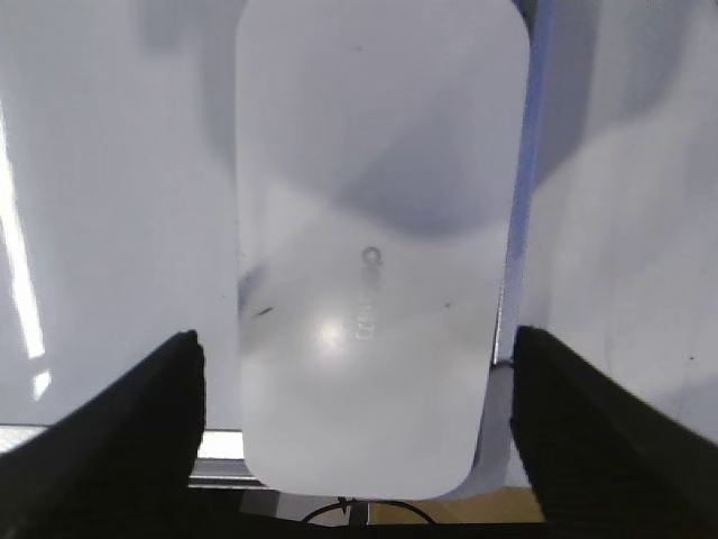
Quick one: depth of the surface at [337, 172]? 11.9 cm.
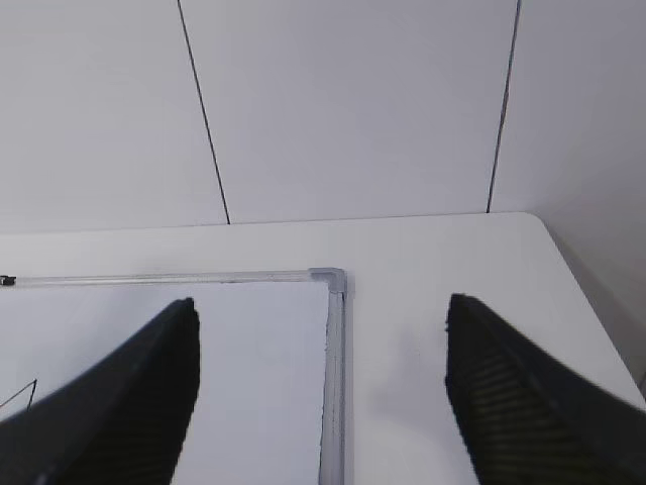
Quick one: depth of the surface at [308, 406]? 50.1 cm.
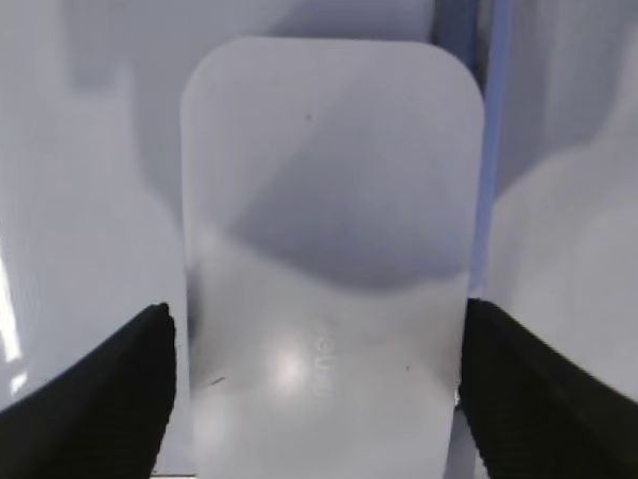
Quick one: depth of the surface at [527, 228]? 15.6 cm.
